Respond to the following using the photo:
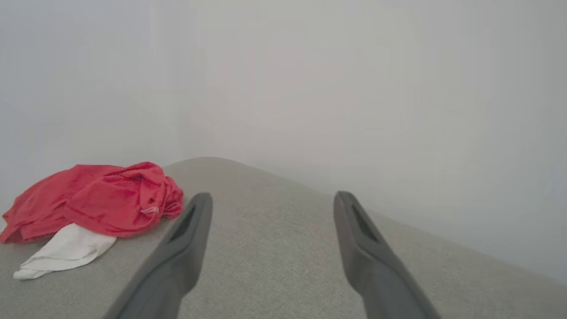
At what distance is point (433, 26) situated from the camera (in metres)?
0.467

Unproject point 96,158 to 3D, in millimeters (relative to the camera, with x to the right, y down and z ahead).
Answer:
(-565, -1, 879)

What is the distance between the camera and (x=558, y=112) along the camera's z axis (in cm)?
42.2

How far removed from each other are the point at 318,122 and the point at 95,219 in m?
0.445

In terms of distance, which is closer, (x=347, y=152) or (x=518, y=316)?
(x=518, y=316)

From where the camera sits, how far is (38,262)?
0.357 metres

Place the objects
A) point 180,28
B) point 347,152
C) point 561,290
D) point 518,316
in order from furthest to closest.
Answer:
point 180,28, point 347,152, point 561,290, point 518,316

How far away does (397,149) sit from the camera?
0.569 m

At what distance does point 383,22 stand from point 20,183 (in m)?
0.926

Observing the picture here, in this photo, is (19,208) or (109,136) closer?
(19,208)

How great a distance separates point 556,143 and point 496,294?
250 millimetres

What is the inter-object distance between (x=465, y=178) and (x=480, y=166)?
0.031 meters

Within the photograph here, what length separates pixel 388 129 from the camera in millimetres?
566

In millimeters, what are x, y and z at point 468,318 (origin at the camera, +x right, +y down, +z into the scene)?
(179, 155, 305)

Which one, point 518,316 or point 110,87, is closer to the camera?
point 518,316

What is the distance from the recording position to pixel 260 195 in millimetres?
513

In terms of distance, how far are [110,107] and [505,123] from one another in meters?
0.944

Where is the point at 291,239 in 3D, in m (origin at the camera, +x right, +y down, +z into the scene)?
(0.010, 0.105, 0.405)

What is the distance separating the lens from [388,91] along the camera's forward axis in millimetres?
540

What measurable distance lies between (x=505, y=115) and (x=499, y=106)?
0.017m

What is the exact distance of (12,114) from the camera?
679 millimetres

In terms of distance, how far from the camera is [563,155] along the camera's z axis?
43.7cm

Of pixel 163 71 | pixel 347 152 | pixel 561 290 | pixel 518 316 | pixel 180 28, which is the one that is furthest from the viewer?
pixel 163 71
